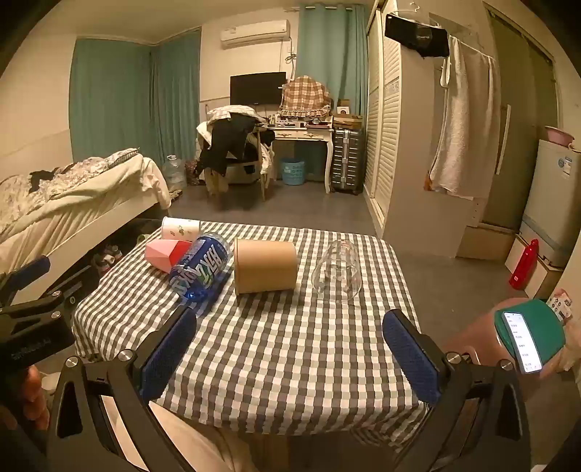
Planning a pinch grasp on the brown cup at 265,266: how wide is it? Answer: 8.7 centimetres
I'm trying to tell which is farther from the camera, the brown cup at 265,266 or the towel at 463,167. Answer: The towel
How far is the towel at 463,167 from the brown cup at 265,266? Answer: 130.2 centimetres
